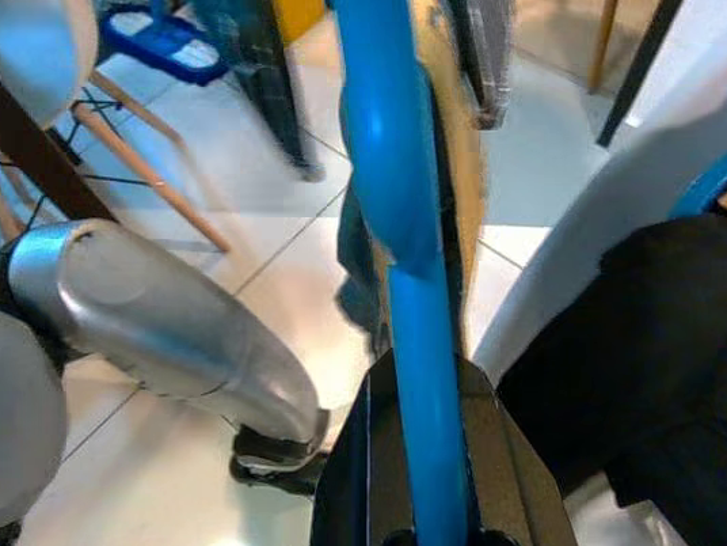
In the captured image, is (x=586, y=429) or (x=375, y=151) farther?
(x=586, y=429)

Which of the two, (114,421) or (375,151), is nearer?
(375,151)

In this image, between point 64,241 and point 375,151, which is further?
point 64,241

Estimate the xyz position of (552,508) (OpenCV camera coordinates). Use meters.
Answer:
(0.025, 0.031, 0.070)

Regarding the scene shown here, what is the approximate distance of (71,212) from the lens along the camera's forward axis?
63.7 centimetres

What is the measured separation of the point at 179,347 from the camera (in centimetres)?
39.9

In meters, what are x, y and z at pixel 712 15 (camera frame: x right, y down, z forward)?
(0.574, -0.422, 0.887)

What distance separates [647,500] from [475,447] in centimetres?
22.9

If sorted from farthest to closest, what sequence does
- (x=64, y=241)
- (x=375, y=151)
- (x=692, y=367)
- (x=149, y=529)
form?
(x=149, y=529)
(x=64, y=241)
(x=692, y=367)
(x=375, y=151)

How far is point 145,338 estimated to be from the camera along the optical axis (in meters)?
0.377

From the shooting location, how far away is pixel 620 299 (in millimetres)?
288

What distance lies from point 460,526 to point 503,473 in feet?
0.038

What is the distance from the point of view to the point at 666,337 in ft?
0.863

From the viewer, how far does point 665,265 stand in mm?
285

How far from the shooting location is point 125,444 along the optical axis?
0.974 m

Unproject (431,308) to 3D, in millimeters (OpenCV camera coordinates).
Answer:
(8, 4, 61)

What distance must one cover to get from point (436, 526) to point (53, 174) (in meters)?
0.654

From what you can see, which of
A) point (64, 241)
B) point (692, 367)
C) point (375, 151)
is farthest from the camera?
point (64, 241)

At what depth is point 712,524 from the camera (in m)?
0.231

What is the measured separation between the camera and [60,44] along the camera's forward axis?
0.796 m

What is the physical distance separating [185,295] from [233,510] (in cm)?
63.2

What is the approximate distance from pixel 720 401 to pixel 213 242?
100.2 centimetres

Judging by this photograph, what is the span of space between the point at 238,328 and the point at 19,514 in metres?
0.191
